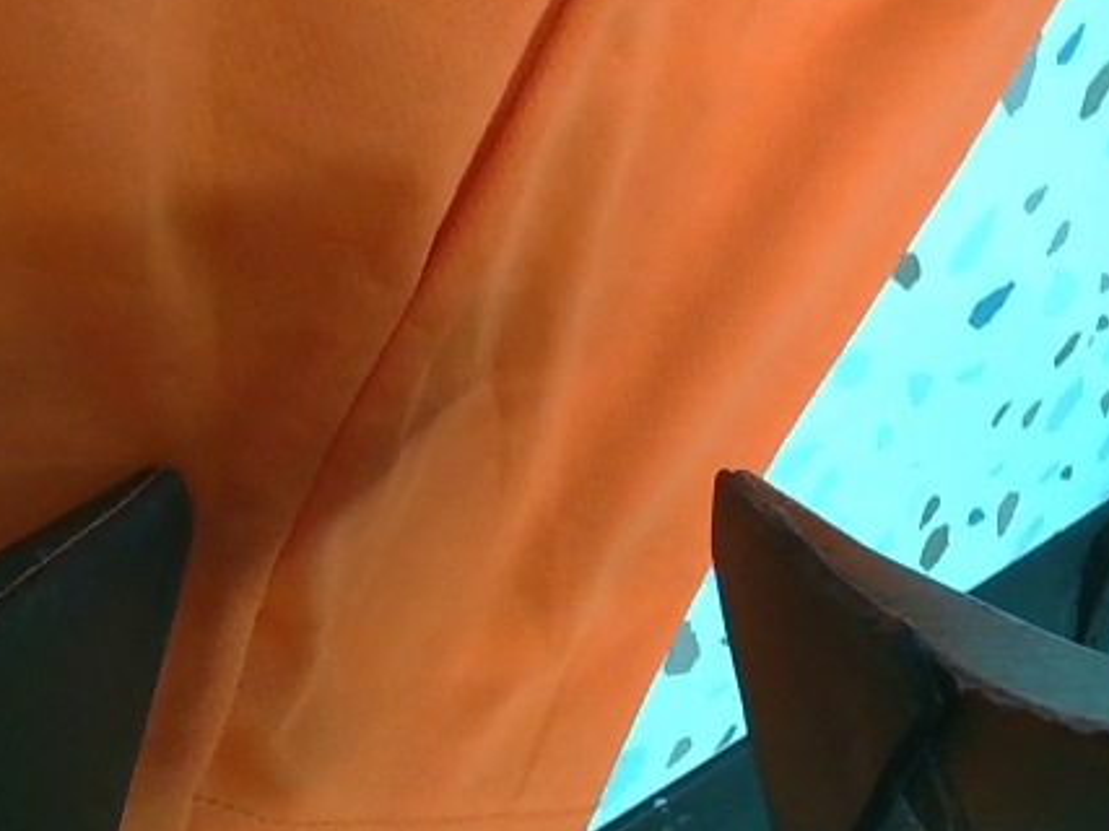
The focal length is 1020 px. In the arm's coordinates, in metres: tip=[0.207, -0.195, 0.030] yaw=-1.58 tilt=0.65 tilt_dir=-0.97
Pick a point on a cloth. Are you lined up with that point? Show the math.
Cloth: at (398, 112)
Going straight down, the gripper lands at: (406, 450)
Gap right in the picture: about 0.001 m
Gap up in the picture: about 0.054 m
Picture right, in the arm's axes = (cos(yaw), sin(yaw)) = (cos(-1.58), sin(-1.58)) = (-0.009, -1.000)
Picture up, in the arm's axes = (-sin(yaw), cos(yaw)) = (1.000, -0.009)
Move = gap right * picture right + gap up * picture up = 0.001 * (-0.009, -1.000) + 0.054 * (1.000, -0.009) = (0.054, -0.001) m
New position = tip + move = (0.207, -0.195) + (0.054, -0.001) = (0.261, -0.196) m
Distance to move = sqrt(0.054^2 + (-0.001)^2) = 0.054 m
Lined up (within 0.02 m)? 0.054 >= 0.02, so no
